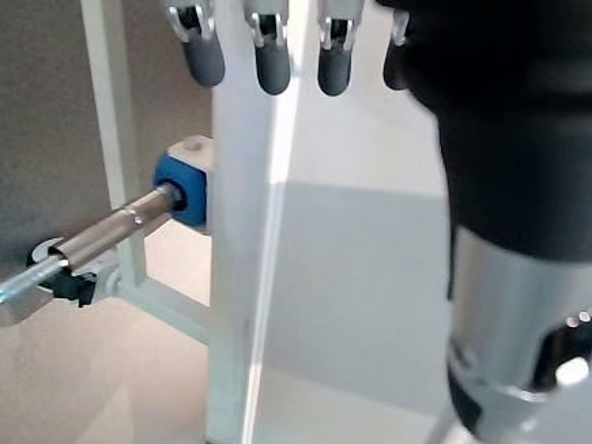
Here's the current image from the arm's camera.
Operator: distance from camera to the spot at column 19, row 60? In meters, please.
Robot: 0.535
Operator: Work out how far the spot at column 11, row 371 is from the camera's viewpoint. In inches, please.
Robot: 26.5
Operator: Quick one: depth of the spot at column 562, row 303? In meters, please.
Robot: 0.061
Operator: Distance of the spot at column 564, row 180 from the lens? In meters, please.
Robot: 0.052
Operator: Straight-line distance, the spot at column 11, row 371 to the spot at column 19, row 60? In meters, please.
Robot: 0.455
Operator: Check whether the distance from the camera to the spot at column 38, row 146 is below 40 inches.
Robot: Yes
